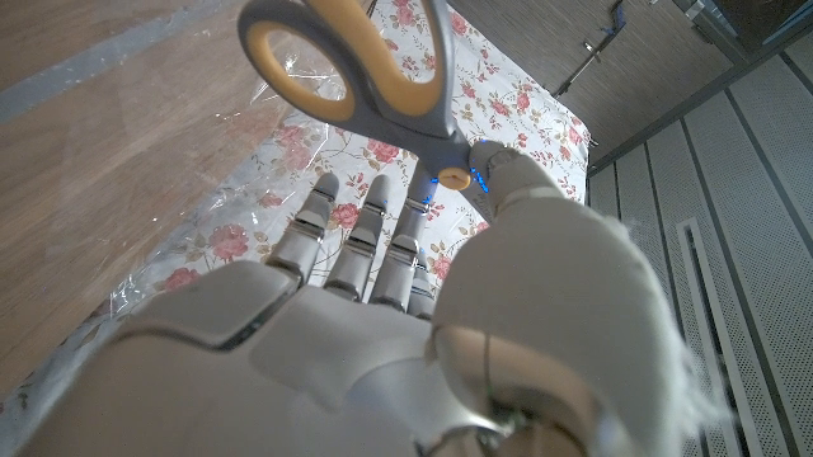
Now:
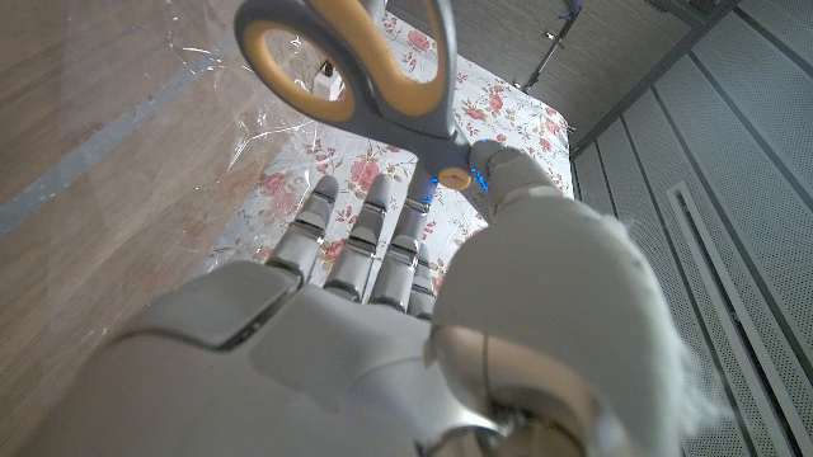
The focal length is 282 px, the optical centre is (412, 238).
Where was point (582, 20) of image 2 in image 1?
[624, 37]
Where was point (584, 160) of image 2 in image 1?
[600, 180]
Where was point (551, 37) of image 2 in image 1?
[590, 48]
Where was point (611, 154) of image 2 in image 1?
[628, 178]
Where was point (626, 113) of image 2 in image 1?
[651, 140]
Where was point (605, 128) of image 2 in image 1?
[627, 152]
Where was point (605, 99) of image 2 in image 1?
[631, 122]
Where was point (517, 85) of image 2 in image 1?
[546, 90]
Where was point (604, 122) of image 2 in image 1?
[627, 145]
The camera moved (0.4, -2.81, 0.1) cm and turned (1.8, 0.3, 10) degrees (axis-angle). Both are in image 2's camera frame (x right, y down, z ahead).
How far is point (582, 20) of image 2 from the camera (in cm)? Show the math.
Match in image 1: (624, 37)
Lens distortion: small, but non-square pixels can throw off triangulation
Depth ~ 155.4 cm
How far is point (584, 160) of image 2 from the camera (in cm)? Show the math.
Match in image 1: (600, 180)
Lens distortion: small
Without the rotation = (600, 180) rotated by (-1.8, -0.3, -10) degrees = (584, 158)
Shift in y = 158 - 160 = -2 px, too small to triangulate
Depth ~ 199.2 cm
